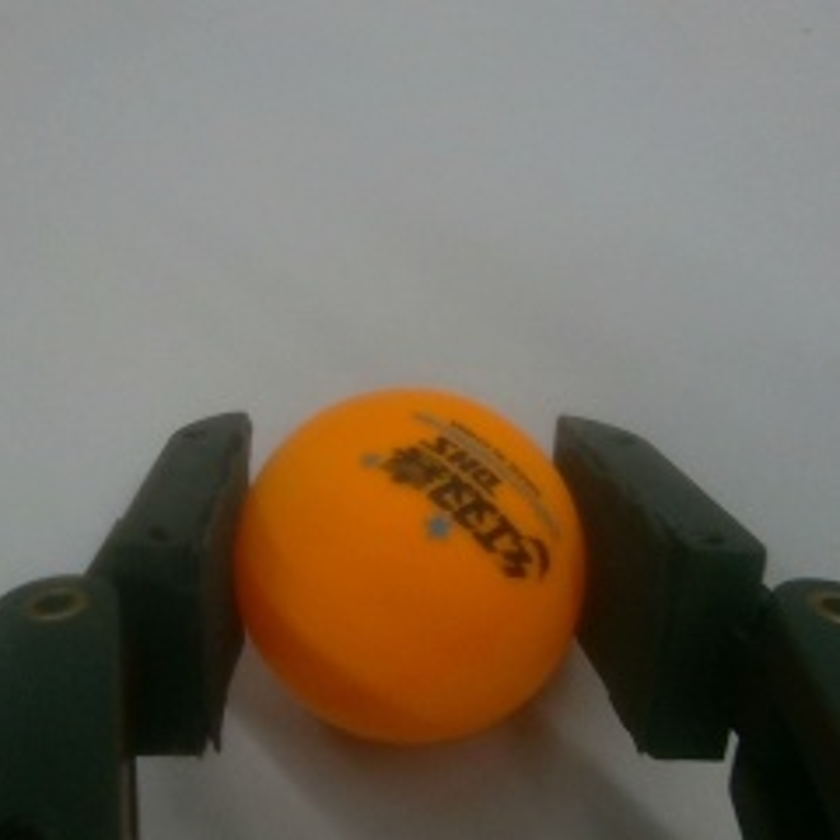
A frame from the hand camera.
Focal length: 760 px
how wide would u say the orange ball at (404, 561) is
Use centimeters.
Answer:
3 centimeters, roughly.
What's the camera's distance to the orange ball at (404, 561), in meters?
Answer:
About 0.07 meters from the camera.
